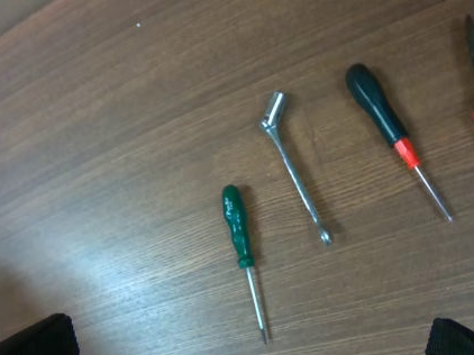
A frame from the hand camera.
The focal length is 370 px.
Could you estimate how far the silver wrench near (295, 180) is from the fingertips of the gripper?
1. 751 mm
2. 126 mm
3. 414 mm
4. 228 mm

4

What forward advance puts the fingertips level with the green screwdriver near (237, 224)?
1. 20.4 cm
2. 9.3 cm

1

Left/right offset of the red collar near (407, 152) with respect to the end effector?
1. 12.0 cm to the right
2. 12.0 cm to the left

1

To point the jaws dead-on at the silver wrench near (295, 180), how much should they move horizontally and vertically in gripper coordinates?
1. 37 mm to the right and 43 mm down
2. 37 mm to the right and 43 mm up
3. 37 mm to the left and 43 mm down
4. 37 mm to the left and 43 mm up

1

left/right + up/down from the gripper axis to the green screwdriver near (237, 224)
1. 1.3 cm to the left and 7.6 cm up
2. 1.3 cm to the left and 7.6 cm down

2

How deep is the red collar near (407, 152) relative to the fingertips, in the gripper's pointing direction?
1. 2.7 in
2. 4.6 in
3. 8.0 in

3

